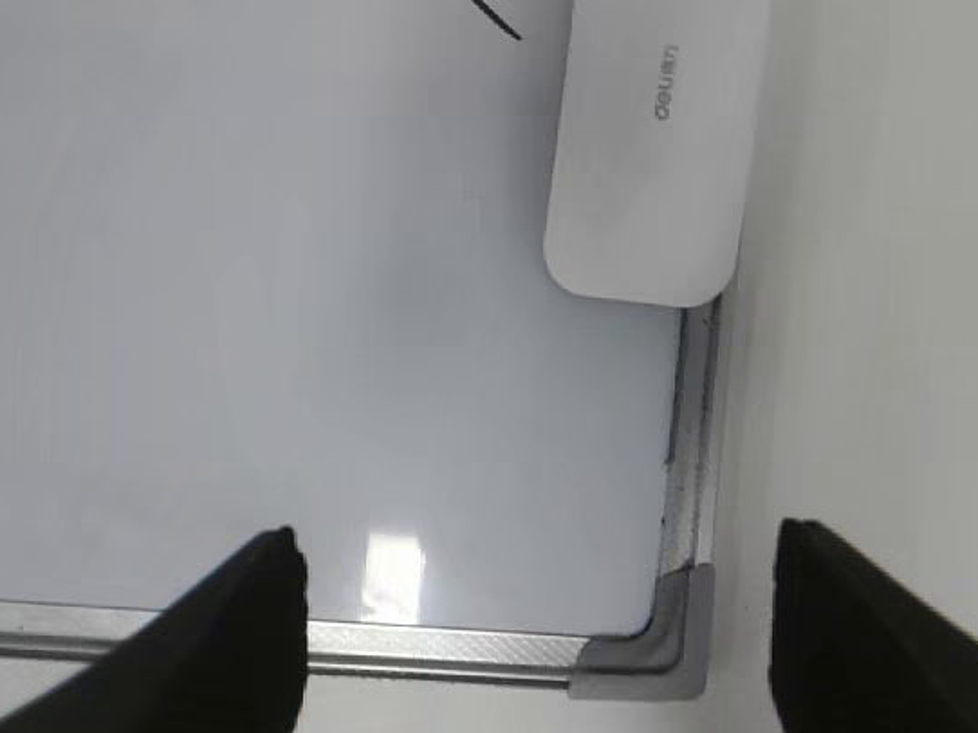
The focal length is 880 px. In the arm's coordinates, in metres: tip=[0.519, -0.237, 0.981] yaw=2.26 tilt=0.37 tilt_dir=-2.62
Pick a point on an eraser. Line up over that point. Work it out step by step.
Eraser: pixel (661, 147)
Where the gripper would land: (492, 441)
Offset right in the image ≈ 0.055 m
Offset up in the image ≈ 0.096 m
Image right, in the arm's axes = (cos(yaw), sin(yaw)) = (cos(2.26), sin(2.26)) = (-0.636, 0.772)
Image up, in the arm's axes = (-sin(yaw), cos(yaw)) = (-0.772, -0.636)
Move = offset right × image right + offset up × image up = 0.055 × (-0.636, 0.772) + 0.096 × (-0.772, -0.636) = (-0.109, -0.019) m
Goal = tip + move = (0.519, -0.237) + (-0.109, -0.019) = (0.410, -0.256) m
Length of the move = √((-0.109)² + (-0.019)²) = 0.111 m
Already lined up (within 0.02 m)? 0.111 ≥ 0.02, so no
